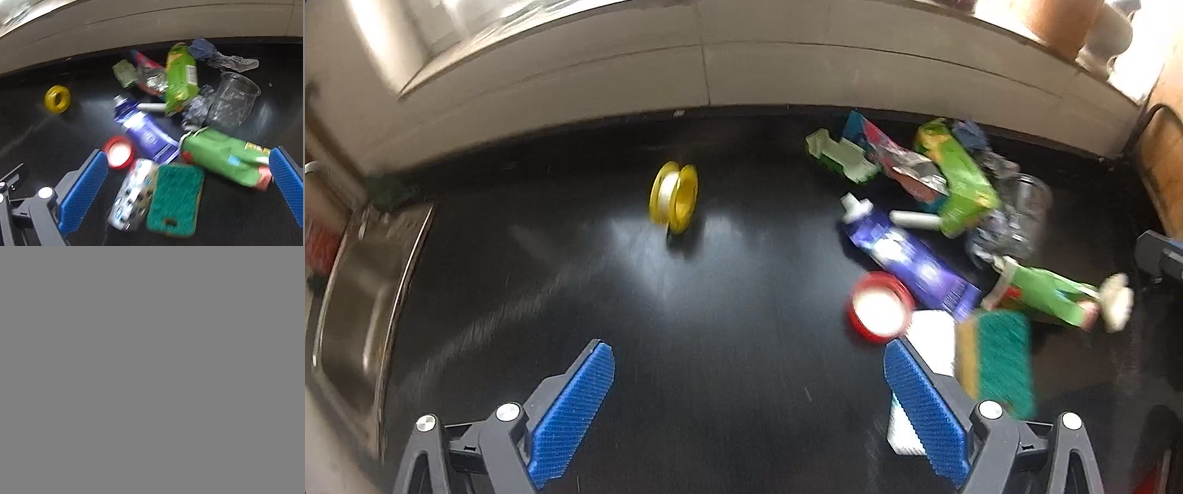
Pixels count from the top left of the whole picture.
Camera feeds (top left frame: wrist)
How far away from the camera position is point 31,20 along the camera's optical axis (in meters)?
0.33

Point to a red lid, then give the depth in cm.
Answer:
(119,156), 31.9 cm

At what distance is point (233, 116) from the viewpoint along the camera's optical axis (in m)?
0.26

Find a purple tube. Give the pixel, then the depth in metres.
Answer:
[147, 134], 0.314 metres

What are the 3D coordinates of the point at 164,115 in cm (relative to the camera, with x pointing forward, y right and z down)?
(33.1, 2.1, -1.3)

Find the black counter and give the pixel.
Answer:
(301, 116)

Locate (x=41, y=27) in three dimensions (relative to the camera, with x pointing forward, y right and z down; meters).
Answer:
(0.344, -0.249, -0.190)

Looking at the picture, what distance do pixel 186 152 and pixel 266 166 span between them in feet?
0.34

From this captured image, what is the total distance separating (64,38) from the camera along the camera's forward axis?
37.2cm

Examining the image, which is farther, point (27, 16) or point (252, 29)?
point (27, 16)

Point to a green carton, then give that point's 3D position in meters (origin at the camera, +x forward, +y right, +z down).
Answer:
[224, 161], at (0.224, 0.087, 0.049)

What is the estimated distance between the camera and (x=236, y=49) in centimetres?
31.4

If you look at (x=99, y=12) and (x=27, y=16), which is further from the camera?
(x=27, y=16)

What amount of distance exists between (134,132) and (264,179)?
0.21 m

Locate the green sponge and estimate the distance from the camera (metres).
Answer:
(176, 200), 0.243 metres

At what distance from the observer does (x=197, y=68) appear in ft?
1.15

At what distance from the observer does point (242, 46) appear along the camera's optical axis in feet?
1.00

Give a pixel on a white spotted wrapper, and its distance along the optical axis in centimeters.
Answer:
(131, 198), 26.8 centimeters

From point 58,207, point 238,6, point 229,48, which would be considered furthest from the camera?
point 229,48

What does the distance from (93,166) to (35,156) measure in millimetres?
363

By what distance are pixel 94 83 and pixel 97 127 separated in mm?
107

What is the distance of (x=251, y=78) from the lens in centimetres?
30.7

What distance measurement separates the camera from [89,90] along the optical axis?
412 millimetres
